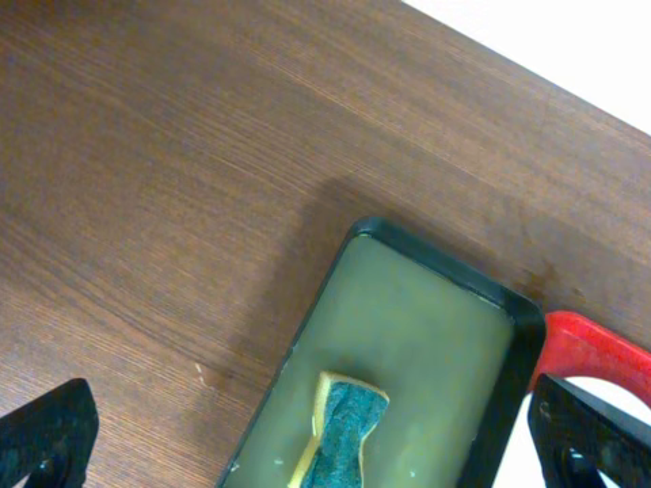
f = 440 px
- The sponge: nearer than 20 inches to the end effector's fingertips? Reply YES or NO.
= YES
